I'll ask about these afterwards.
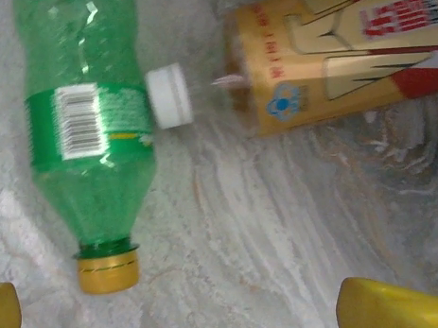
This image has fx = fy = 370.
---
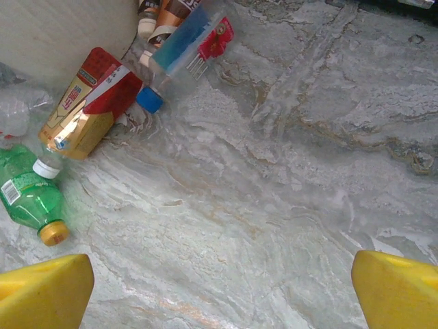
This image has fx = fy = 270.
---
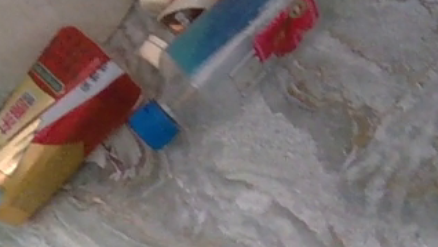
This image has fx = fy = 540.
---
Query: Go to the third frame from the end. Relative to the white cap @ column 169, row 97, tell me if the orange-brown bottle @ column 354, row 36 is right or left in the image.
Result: right
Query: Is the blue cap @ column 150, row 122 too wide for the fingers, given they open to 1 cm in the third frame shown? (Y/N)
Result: Y
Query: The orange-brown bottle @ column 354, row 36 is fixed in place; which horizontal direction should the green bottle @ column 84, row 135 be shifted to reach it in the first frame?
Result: right
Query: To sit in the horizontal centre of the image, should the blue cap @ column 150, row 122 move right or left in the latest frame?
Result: right
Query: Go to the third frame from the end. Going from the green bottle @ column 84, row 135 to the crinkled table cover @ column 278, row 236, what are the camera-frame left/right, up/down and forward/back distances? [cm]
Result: 9.7 to the right, 5.4 down, 5.4 forward
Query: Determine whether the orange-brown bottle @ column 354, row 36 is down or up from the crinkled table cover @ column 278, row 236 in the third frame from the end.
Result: up
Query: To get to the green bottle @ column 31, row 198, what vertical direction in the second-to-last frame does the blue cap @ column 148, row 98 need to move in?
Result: down
